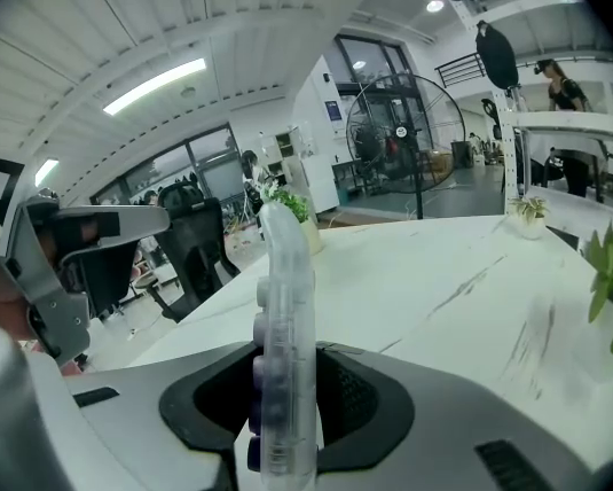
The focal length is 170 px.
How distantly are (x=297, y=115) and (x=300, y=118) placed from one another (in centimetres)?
9.9

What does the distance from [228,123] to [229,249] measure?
8.383 ft

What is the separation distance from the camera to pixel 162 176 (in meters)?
2.680

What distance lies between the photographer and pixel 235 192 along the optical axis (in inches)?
129.36

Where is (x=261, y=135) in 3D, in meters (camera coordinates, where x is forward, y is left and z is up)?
(2.613, 0.719, 1.867)

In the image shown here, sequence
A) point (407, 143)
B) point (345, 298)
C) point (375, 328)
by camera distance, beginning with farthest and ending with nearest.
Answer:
point (407, 143) > point (345, 298) > point (375, 328)

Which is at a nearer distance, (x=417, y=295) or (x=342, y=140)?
(x=417, y=295)

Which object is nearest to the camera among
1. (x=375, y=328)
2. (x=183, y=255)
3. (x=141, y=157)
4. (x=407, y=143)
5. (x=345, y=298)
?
(x=375, y=328)

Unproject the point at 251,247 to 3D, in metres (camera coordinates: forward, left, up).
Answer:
(3.276, 1.077, -0.028)

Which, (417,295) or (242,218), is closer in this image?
(417,295)

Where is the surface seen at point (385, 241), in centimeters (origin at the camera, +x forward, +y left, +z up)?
(35.5, -16.8, 1.0)

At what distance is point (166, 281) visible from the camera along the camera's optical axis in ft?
9.231

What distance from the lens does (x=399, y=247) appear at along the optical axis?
320 mm

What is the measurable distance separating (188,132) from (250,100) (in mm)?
1320

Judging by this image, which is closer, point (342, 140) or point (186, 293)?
point (186, 293)

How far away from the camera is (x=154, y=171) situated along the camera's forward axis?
2596 mm

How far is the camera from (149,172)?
8.413ft

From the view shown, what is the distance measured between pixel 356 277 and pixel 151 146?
162.19 inches

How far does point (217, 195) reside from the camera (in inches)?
124.71

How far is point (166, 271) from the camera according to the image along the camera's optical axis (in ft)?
9.070

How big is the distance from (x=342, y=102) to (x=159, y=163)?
160.24 inches

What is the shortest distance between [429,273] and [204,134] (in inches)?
159.88

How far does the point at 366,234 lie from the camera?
414mm
